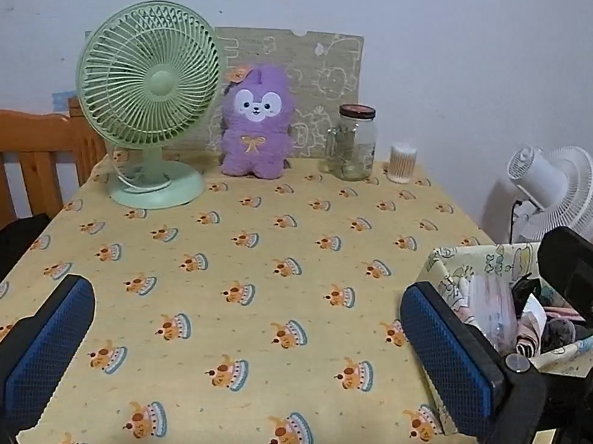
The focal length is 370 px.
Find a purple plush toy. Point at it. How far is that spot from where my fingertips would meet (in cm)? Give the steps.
Where the fingertips would meet: at (244, 269), depth ≈ 13.1 cm
Purple plush toy: at (258, 123), depth ≈ 68.7 cm
Forward = object depth − fingertip depth = 68.7 − 13.1 = 55.6 cm
Right of the fingertips ≈ 2.4 cm
Down from the fingertips ≈ -12.8 cm
Distance = √(forward² + right² + down²) = √(55.6² + 2.4² + (-12.8)²) = 57.1 cm
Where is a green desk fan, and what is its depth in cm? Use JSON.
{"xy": [151, 102], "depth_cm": 48.6}
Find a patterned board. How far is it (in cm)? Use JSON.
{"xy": [325, 72], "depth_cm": 75.4}
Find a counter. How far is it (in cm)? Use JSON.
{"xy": [241, 264], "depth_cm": 46.3}
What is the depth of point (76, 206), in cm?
58.0
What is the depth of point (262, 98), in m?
0.698
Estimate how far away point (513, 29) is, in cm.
69.5
